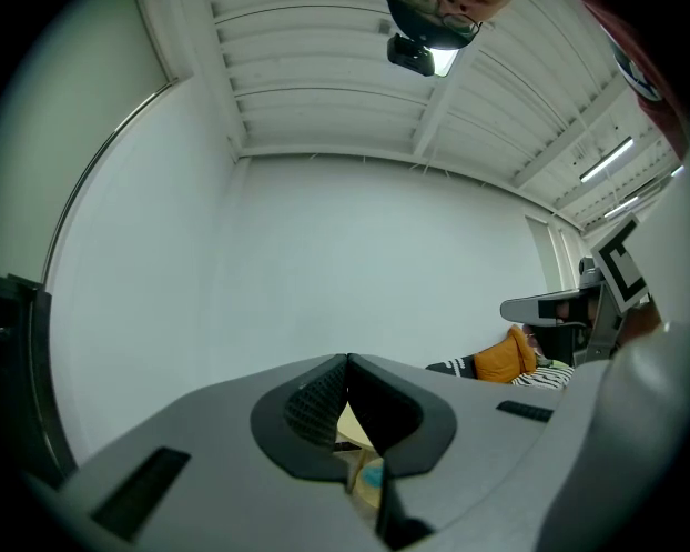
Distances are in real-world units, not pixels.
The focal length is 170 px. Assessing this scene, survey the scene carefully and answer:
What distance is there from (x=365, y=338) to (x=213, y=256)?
1570mm

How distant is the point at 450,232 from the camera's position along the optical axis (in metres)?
1.687

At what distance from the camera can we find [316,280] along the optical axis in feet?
4.662

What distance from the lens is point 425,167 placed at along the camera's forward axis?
1883 millimetres

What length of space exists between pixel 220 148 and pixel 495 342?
356.9 cm

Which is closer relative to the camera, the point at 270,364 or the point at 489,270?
the point at 270,364

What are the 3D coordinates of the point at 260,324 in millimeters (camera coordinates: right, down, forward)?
(-698, 405, 1268)

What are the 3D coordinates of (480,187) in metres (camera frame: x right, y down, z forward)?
(2.120, -1.377, 1.988)

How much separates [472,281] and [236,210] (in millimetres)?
2617

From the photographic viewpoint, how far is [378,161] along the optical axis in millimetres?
1877

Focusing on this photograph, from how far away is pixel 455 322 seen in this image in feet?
4.637

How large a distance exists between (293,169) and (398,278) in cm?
170.1

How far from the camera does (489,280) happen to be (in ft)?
5.144

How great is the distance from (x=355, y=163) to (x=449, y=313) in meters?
1.997

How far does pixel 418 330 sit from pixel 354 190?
156.5 cm

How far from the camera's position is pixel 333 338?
1.305 m

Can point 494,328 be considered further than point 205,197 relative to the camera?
Yes

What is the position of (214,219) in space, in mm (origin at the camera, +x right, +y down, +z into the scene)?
(-1305, -561, 1377)

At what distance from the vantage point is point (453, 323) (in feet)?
4.627

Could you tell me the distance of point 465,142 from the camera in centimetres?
156.1
